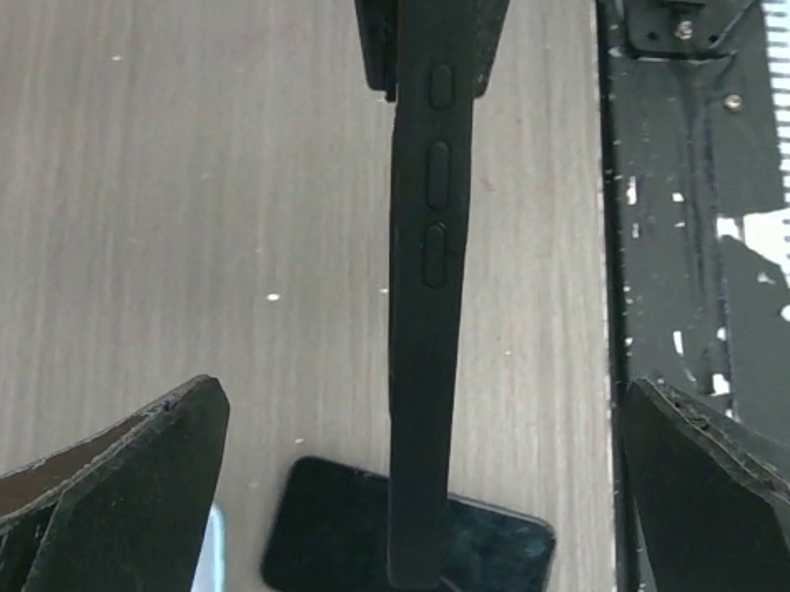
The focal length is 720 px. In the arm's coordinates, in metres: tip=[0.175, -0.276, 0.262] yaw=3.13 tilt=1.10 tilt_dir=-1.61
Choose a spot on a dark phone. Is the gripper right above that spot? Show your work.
Dark phone: pixel (323, 561)
Going straight down, the gripper lands at: (433, 394)
Gap right in the image ≈ -0.044 m
Gap up in the image ≈ -0.061 m
Image right, in the arm's axes = (cos(yaw), sin(yaw)) = (cos(3.13), sin(3.13)) = (-1.000, 0.012)
Image up, in the arm's axes = (-sin(yaw), cos(yaw)) = (-0.012, -1.000)
Move = gap right × image right + gap up × image up = -0.044 × (-1.000, 0.012) + (-0.061) × (-0.012, -1.000) = (0.045, 0.060) m
Target = tip + move = (0.175, -0.276) + (0.045, 0.060) = (0.220, -0.216) m
Length of the move = √(0.045² + 0.060²) = 0.075 m
Lined up (within 0.02 m)? 0.075 ≥ 0.02, so no
